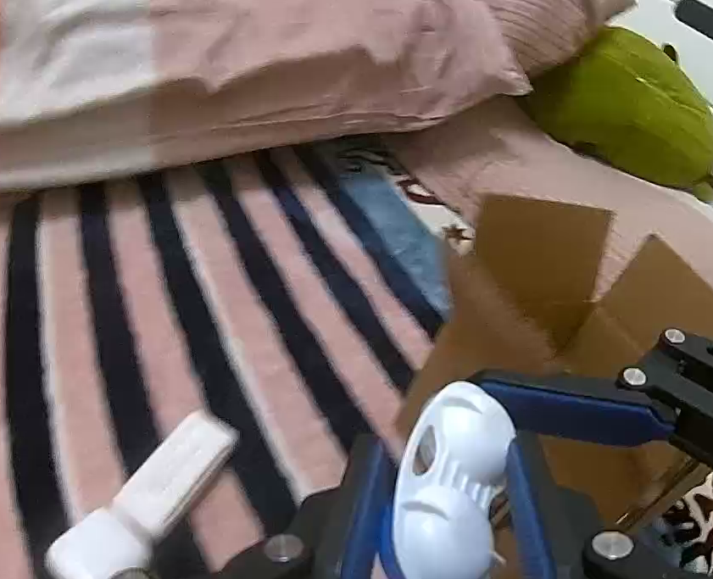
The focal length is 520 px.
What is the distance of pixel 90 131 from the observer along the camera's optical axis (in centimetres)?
41.0

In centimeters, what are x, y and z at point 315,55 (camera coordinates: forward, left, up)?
(49.4, 4.8, 23.8)

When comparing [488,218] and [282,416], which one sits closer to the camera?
[488,218]

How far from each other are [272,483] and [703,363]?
24.6cm

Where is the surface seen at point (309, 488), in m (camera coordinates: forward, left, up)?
(0.299, 0.031, -0.119)

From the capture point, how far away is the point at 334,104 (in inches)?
21.16

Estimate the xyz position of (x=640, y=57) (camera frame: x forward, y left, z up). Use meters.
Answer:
(0.646, -0.413, 0.362)

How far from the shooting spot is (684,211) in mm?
581

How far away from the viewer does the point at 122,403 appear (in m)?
0.30

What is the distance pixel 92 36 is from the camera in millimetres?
394

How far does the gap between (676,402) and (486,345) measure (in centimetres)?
12.4

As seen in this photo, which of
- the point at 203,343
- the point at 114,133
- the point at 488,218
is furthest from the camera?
the point at 114,133

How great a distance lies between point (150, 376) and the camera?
1.074 ft

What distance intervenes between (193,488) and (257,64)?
0.39m

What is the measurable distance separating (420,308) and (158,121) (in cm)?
30.1

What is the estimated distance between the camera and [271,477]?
29.8 cm

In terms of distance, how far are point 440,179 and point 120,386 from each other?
0.45 metres

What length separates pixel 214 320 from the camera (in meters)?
0.39

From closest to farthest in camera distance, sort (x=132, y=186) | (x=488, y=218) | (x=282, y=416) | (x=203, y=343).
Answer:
(x=488, y=218)
(x=282, y=416)
(x=203, y=343)
(x=132, y=186)

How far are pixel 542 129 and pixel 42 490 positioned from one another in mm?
774

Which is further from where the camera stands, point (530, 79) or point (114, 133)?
point (530, 79)

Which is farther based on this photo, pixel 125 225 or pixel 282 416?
pixel 125 225

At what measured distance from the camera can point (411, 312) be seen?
0.46 m
